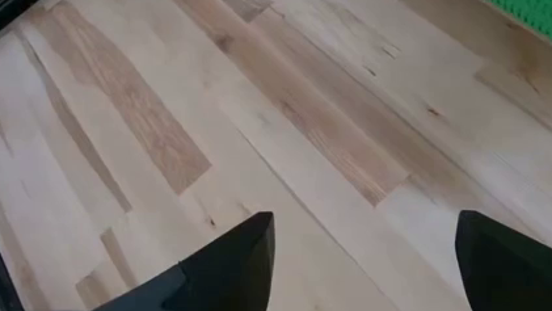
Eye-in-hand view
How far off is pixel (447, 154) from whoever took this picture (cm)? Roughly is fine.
36 centimeters
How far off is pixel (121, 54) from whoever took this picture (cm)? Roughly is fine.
56 centimeters
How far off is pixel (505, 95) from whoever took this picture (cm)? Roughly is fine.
36 centimeters
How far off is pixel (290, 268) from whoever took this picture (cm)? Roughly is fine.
37 centimeters
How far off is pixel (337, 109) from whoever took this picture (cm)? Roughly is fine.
42 centimeters
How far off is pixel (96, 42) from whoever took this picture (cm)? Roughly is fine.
59 centimeters
